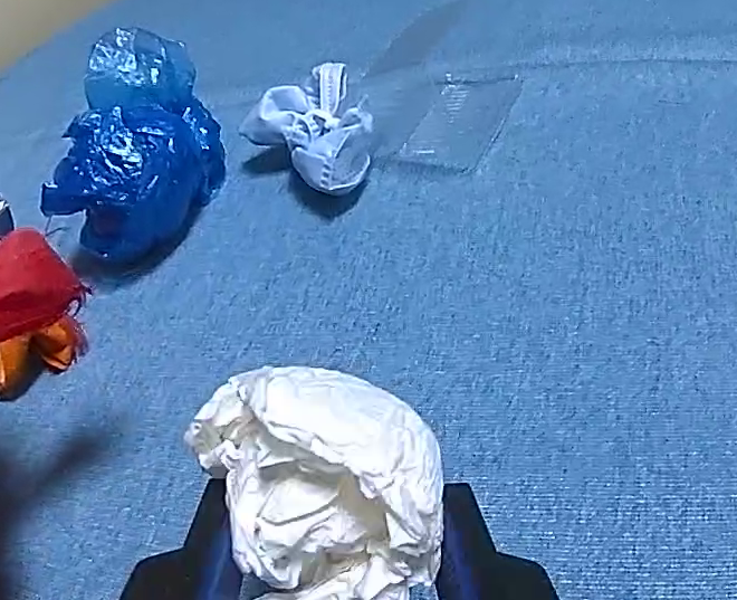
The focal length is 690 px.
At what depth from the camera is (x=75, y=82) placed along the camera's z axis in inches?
21.16

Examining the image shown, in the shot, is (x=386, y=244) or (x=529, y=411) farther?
(x=386, y=244)

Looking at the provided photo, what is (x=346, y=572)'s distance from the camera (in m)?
0.101

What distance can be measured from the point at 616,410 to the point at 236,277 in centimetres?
16.1

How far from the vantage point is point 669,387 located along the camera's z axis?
0.188 meters

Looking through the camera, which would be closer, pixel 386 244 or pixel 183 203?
pixel 386 244

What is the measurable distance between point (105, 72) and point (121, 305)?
0.116 m

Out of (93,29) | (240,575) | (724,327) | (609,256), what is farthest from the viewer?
(93,29)

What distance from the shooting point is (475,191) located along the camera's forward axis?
0.897 ft

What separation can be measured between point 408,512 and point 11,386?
0.228 m

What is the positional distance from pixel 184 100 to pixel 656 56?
239 mm

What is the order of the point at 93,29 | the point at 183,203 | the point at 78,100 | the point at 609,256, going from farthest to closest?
1. the point at 93,29
2. the point at 78,100
3. the point at 183,203
4. the point at 609,256

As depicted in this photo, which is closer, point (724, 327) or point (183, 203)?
point (724, 327)

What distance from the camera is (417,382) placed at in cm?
21.6

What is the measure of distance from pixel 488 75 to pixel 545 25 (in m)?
0.063

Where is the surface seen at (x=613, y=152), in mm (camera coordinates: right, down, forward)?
(101, -61, 267)

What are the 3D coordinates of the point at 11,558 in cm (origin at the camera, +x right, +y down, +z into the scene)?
(-12.6, 9.1, 20.7)

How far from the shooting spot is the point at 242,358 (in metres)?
0.245

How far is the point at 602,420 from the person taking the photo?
18.7 cm

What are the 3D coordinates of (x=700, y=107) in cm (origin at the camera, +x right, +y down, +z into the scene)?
(14.9, -8.6, 27.3)

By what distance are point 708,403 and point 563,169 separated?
4.83 inches

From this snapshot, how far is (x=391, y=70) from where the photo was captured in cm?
36.9

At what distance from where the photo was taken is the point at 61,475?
0.228 metres
